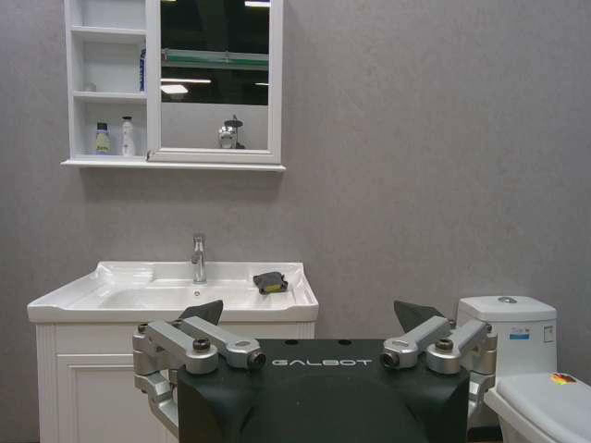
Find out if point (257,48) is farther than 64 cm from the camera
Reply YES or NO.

YES

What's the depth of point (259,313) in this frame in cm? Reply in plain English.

I'd say 96.1 cm.

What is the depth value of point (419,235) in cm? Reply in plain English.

The camera is 96.1 cm from point (419,235).

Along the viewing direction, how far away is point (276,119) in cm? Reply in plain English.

That's 119.4 cm.

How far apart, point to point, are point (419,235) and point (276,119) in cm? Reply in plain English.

Around 58.9 cm.

